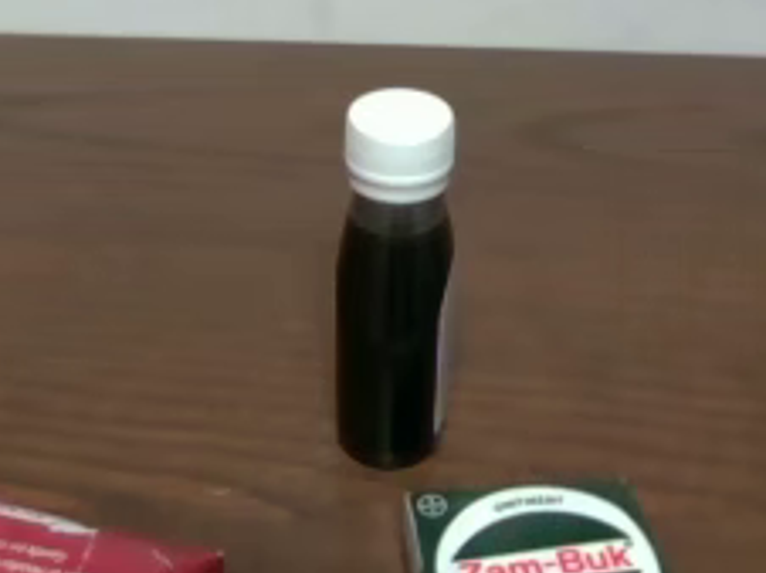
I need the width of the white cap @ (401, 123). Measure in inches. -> 1.1 in
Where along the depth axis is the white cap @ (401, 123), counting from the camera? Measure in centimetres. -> 29.1 cm
